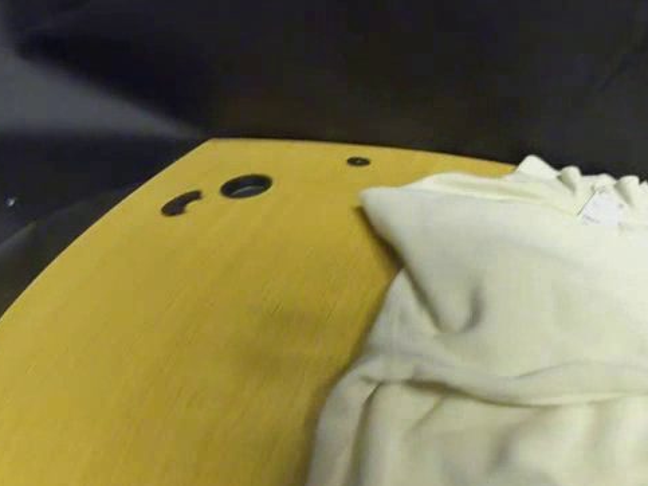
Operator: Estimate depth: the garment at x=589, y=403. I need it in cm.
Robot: 18.2
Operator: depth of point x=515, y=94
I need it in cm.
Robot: 38.0
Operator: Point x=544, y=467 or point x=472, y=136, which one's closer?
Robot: point x=544, y=467
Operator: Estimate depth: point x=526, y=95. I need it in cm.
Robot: 37.7
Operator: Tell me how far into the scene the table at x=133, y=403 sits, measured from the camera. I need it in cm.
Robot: 23.2
